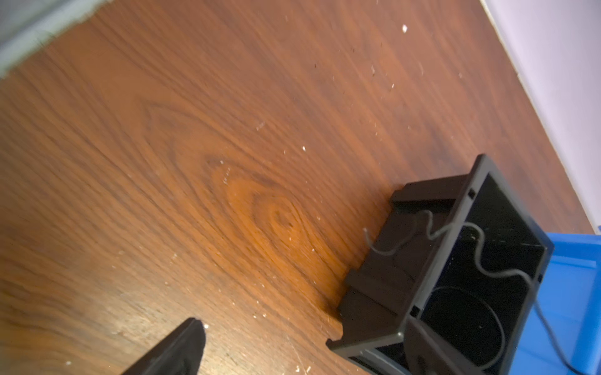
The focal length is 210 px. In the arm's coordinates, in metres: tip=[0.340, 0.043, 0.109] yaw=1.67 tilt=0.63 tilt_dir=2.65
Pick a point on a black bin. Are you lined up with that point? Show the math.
Black bin: at (426, 283)
Spot straight below the gripper: (260, 271)
Error right in the picture ≈ 0.091 m
Error up in the picture ≈ 0.005 m (measured parallel to the ground, though from here the point appears below the landing spot)
Picture right, in the arm's axes = (cos(yaw), sin(yaw)) = (cos(1.67), sin(1.67)) = (-0.099, 0.995)
Picture up, in the arm's axes = (-sin(yaw), cos(yaw)) = (-0.995, -0.099)
Move = error right · picture right + error up · picture up = 0.091 · (-0.099, 0.995) + 0.005 · (-0.995, -0.099) = (-0.014, 0.090) m
Goal = tip + move = (0.340, 0.043) + (-0.014, 0.090) = (0.326, 0.133) m
Distance to move = √((-0.014)² + 0.090²) = 0.091 m
Lined up (within 0.02 m)? 0.091 ≥ 0.02, so no
